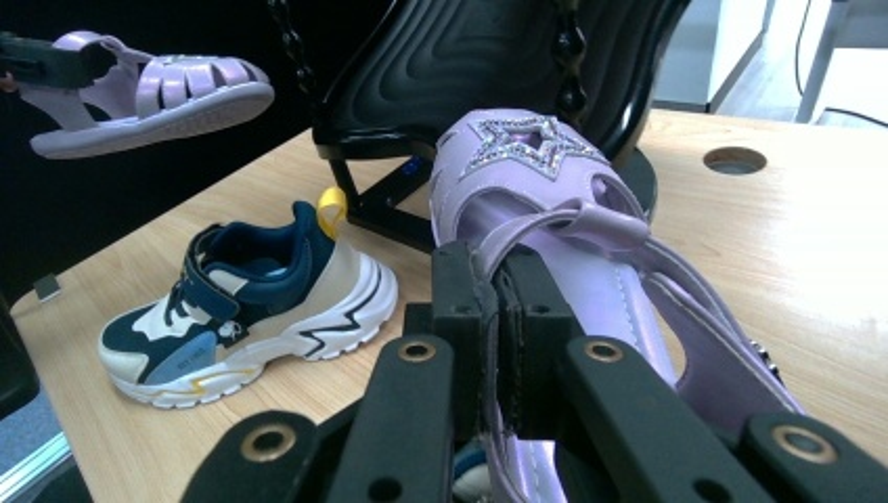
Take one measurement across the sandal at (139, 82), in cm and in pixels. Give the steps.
Physical size ≈ 14.8 cm
Edges: (31, 104), (245, 62)
Size in pixels = √((245 − 31)² + (104 − 62)²) = 218 px
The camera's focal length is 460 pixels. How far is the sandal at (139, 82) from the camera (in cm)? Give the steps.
Distance = focal length × physical size ÷ size in pixels = 460 × 14.8 ÷ 218 = 31.2 cm
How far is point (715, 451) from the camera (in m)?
0.05
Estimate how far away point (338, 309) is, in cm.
31.8
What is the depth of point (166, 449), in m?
0.30
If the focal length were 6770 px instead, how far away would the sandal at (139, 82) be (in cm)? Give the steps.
Distance = focal length × physical size ÷ size in pixels = 6770 × 14.8 ÷ 218 = 459.6 cm
